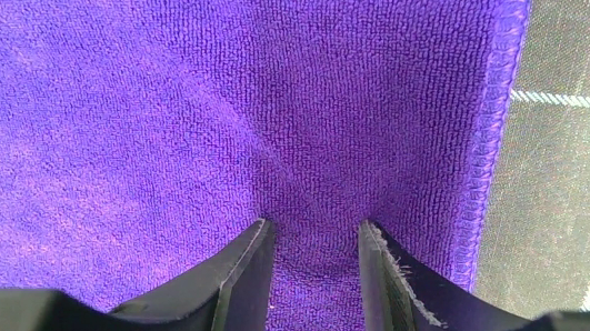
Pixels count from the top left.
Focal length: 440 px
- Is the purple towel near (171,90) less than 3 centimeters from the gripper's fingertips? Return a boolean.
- false
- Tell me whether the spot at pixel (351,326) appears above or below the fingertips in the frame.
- below
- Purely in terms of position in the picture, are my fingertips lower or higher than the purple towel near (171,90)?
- lower
